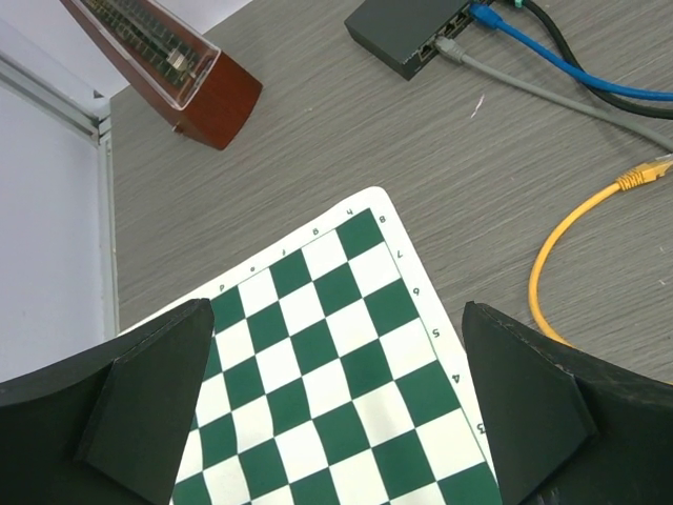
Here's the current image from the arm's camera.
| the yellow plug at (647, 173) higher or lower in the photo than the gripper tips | higher |
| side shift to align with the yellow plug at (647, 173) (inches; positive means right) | 8.4 |
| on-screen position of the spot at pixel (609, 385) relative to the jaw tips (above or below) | below |
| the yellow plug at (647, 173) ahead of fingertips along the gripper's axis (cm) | 16.0 |
